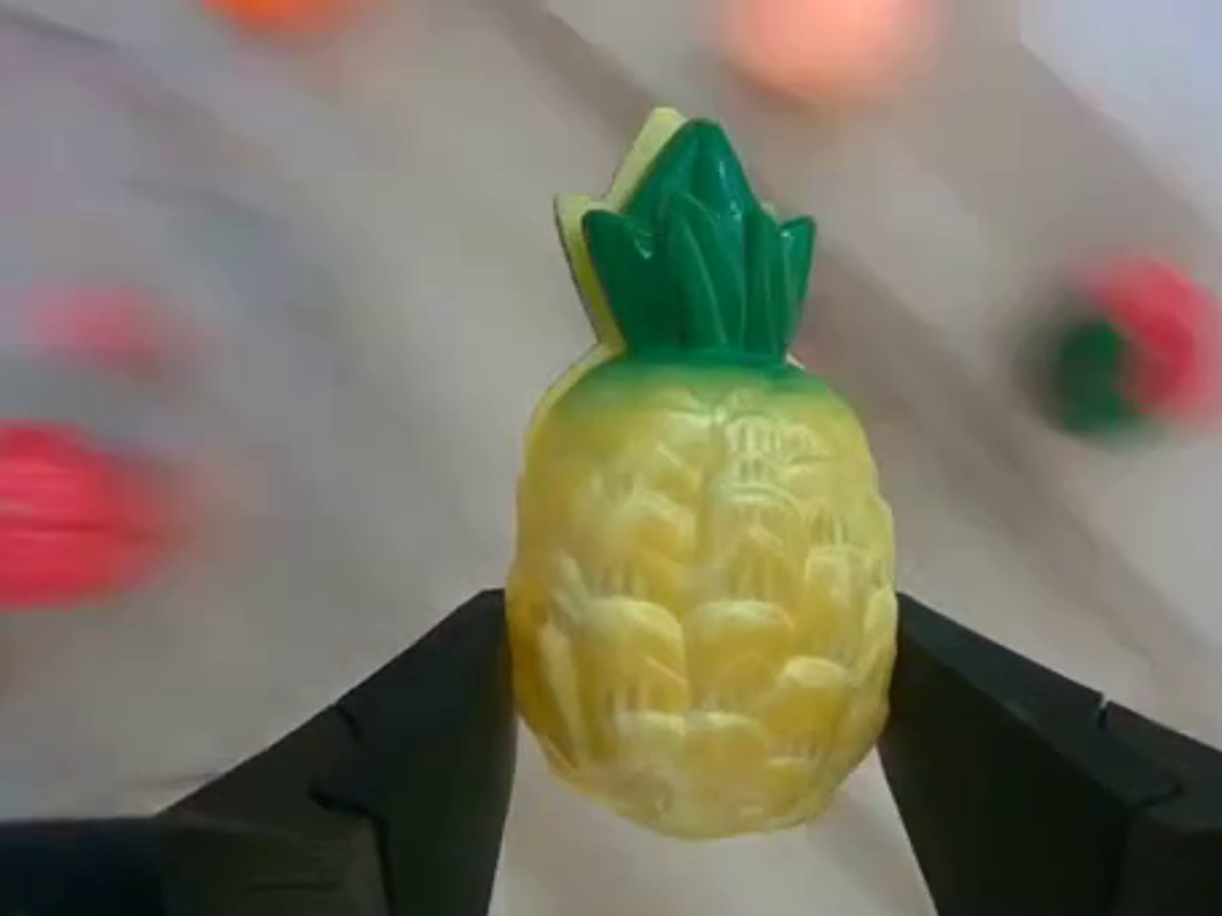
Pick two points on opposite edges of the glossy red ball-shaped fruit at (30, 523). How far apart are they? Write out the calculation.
Real span ≈ 5.6 cm
Edges: (30, 423), (30, 608)
Span in the image = 608 - 423 = 185 px
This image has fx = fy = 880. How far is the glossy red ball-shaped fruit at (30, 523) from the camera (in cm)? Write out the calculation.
Depth = focal length * real span / span in the image = 880 * 5.6 / 185 = 26.6 cm
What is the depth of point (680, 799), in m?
0.083
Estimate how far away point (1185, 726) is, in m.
0.241
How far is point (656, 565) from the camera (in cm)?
8.4
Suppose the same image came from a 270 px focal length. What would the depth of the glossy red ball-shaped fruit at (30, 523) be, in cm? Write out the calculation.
Depth = focal length * real span / span in the image = 270 * 5.6 / 185 = 8.2 cm
